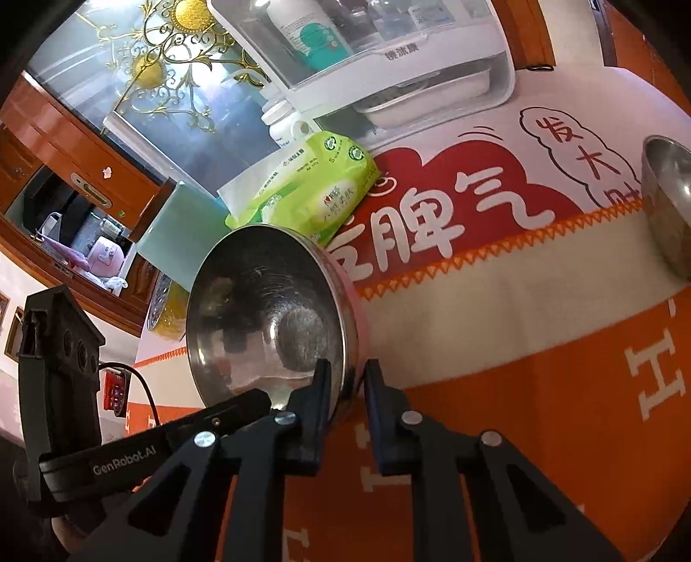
1. Depth estimate for the spot at pixel <135, 260>, please. Measure in cm.
Approximately 103.2 cm.
2. What's the 3D distance the spot at pixel <159, 400> to the spot at pixel <318, 95> (cm)?
Approximately 42.5 cm.
3. is the spot at pixel <373, 201> closer than 50 cm to the camera
Yes.
4. What distance separates the spot at pixel <500, 327> from the camera (cm)?
Approximately 13.2 cm.
5. distance camera the spot at pixel <416, 268>
Measure in cm.
Approximately 17.9 cm.
6. How do the spot at pixel <325, 389> and the spot at pixel <318, 95> compare, which is closer to the camera?
The spot at pixel <325, 389>.
